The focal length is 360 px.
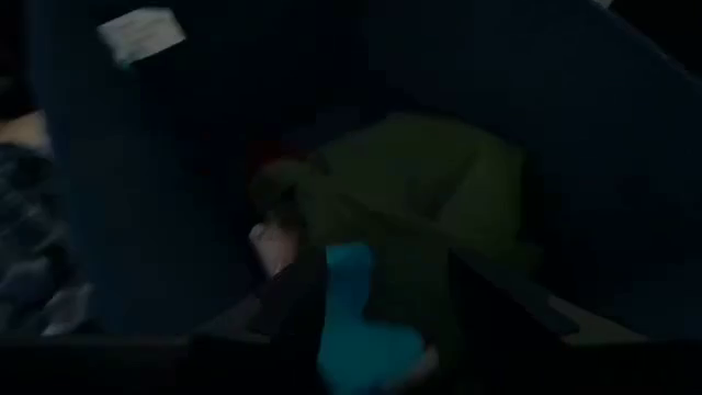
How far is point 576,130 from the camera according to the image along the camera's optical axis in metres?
0.251

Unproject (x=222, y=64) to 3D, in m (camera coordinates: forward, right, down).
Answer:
(0.330, -0.124, -0.126)

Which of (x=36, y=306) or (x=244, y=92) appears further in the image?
(x=244, y=92)

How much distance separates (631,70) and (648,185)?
7.3 centimetres

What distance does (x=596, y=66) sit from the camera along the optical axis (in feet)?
0.757

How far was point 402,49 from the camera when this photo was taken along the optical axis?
0.345 m

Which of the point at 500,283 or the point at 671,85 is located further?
the point at 671,85

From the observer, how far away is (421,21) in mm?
312

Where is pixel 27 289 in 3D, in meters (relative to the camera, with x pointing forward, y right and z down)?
(0.255, -0.237, 0.065)

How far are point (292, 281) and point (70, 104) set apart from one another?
186 millimetres

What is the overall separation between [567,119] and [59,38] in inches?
13.10

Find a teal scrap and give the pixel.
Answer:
(368, 353)

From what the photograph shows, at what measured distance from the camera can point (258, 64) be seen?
1.148 feet

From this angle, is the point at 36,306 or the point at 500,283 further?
the point at 36,306

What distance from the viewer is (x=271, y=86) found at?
1.224 ft

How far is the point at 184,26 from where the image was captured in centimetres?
29.5

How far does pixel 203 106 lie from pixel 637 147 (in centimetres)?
35.3

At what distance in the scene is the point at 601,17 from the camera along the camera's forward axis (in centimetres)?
21.8
